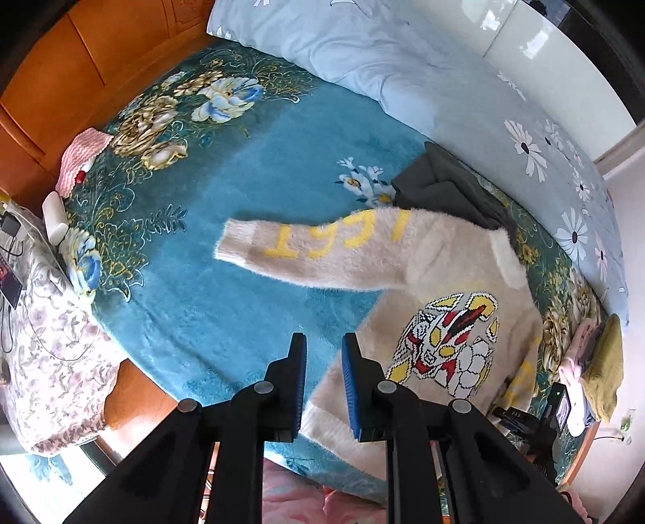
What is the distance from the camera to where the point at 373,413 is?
0.073m

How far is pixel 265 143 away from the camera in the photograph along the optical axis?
1.385ft

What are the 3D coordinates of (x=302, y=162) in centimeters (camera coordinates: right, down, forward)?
(-3.1, -20.3, 42.9)

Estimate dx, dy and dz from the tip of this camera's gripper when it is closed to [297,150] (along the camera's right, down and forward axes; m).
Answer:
(-0.042, -0.265, 0.301)

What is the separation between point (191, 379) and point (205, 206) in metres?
0.276

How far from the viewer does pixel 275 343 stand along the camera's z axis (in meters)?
0.347

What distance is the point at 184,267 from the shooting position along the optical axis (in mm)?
345

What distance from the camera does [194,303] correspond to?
337 millimetres

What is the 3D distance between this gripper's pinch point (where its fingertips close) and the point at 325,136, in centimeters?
44.7

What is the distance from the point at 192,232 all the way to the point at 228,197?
8.5 centimetres

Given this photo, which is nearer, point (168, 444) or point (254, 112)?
point (168, 444)

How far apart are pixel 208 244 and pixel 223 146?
20.3cm

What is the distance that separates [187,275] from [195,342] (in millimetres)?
102

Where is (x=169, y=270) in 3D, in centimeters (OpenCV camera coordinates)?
(-23.4, -0.2, 33.8)

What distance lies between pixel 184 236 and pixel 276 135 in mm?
260

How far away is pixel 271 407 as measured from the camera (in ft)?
0.247

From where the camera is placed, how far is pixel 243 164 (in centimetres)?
40.7

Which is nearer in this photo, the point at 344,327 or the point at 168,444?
the point at 168,444

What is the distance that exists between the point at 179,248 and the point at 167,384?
21.5 centimetres

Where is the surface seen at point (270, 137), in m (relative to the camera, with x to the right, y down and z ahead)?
(-0.095, -0.262, 0.427)

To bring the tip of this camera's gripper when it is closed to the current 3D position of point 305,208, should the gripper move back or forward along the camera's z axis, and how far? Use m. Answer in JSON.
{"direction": "forward", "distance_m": 0.279}

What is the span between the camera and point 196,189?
381mm

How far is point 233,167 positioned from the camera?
15.82 inches

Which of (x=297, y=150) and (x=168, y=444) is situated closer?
(x=168, y=444)
